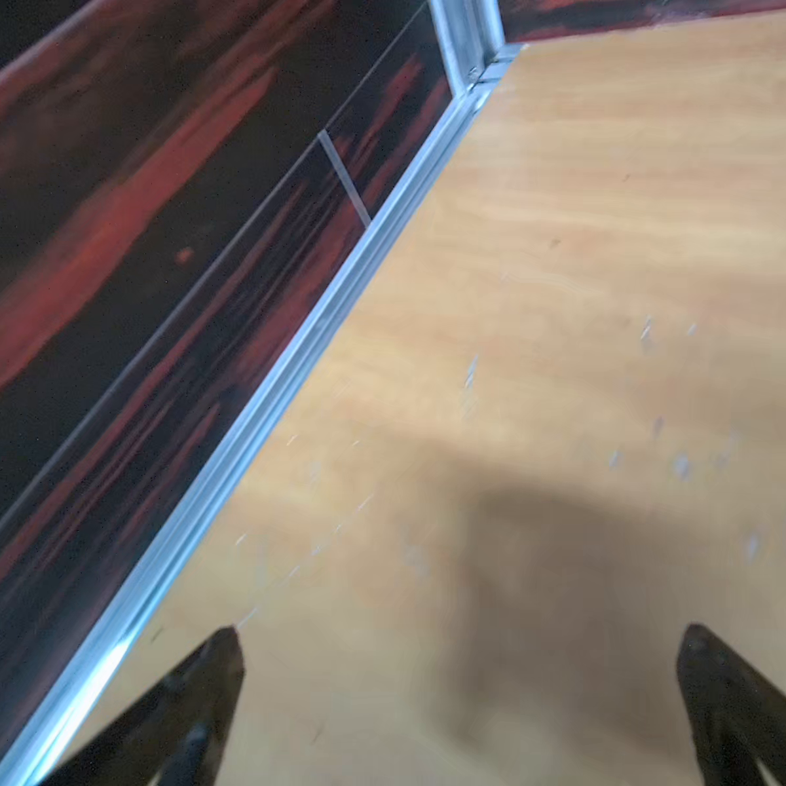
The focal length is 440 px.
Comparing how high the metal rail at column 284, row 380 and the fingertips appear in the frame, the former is higher.
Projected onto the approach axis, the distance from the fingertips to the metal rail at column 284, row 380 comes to 19.2 centimeters.
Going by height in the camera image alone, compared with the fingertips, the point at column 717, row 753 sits lower.
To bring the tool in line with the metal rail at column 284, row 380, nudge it left.
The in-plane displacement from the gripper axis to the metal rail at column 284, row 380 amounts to 10.5 centimeters left and 2.9 centimeters down.
